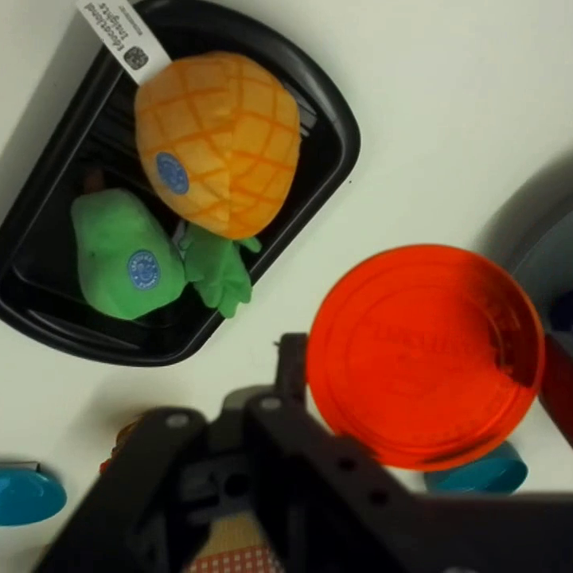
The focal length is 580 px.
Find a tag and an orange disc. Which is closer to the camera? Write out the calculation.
Tag: at (122, 38), depth ≈ 27.6 cm
Orange disc: at (414, 350), depth ≈ 16.7 cm
Depths: 16.7 < 27.6
Closer: orange disc
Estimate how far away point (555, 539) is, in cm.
8.7
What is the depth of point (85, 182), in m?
0.349
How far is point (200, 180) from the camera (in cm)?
28.4
